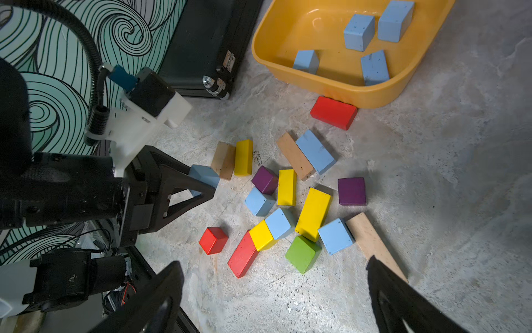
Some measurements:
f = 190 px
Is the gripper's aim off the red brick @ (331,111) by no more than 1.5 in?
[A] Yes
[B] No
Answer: B
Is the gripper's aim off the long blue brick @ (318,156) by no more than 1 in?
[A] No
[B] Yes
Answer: A
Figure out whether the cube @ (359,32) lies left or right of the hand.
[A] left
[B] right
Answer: B
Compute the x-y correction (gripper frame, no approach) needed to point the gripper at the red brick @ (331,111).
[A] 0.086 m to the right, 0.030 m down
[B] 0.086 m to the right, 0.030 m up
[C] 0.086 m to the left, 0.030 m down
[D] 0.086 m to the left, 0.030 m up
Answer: B
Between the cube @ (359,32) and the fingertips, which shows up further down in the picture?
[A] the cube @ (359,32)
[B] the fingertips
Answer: B
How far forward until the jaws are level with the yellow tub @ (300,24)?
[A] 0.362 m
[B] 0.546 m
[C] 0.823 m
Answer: A
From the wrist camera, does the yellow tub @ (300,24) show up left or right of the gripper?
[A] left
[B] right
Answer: B
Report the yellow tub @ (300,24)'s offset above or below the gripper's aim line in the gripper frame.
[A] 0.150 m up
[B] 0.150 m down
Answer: A
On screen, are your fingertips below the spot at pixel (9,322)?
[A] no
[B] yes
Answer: A
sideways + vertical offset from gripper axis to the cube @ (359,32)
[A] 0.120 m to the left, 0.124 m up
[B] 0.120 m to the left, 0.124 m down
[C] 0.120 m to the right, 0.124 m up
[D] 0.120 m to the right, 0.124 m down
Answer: C
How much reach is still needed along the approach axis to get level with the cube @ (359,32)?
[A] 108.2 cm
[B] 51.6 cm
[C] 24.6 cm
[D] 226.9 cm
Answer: C
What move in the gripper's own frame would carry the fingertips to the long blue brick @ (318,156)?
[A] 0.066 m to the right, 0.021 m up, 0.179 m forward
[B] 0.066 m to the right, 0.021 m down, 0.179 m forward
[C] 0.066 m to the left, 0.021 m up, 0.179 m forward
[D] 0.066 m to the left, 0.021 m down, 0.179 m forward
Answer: B
